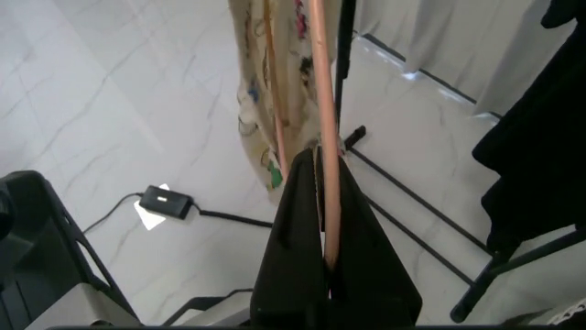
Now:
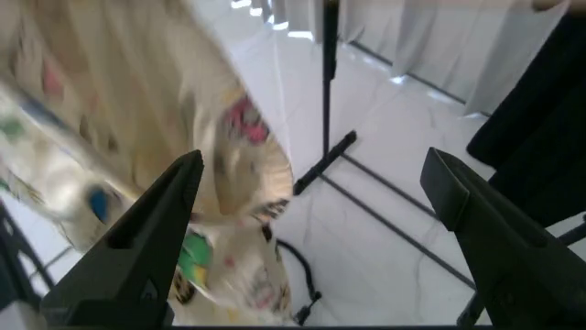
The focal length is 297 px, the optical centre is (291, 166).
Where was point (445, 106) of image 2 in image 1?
[455, 104]
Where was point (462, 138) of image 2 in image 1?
[471, 139]
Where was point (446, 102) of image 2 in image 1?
[457, 100]
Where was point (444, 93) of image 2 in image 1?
[455, 92]
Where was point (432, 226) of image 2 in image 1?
[434, 223]
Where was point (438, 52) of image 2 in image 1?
[452, 50]
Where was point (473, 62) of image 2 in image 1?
[487, 63]
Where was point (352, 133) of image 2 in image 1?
[362, 128]
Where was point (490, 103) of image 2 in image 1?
[502, 103]
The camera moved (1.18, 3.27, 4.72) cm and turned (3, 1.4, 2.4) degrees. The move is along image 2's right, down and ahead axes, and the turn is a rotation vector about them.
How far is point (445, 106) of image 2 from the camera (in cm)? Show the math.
Match in image 1: (455, 104)
Lens distortion: small
Corrected for the turn = (455, 104) rotated by (-3, -1.4, -2.4) degrees = (442, 114)
Disparity in y = 114 - 106 = 8 px, too small to triangulate
Depth by eye ≈ 140.2 cm
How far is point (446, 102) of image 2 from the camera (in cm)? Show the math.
Match in image 1: (457, 100)
Lens distortion: small
Corrected for the turn = (457, 100) rotated by (-3, -1.4, -2.4) degrees = (443, 110)
Disparity in y = 110 - 102 = 8 px, too small to triangulate
Depth by eye ≈ 141.2 cm
